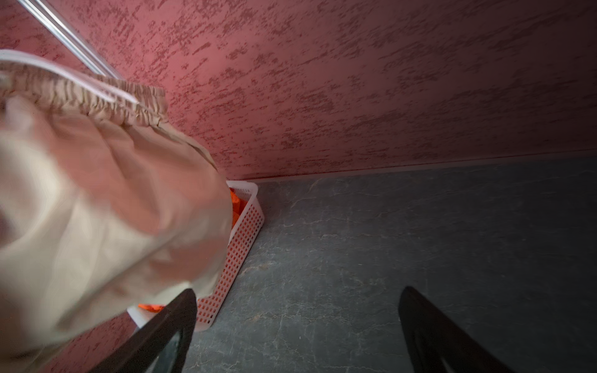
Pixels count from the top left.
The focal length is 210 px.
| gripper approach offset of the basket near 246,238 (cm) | 34 |
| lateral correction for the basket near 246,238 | left |
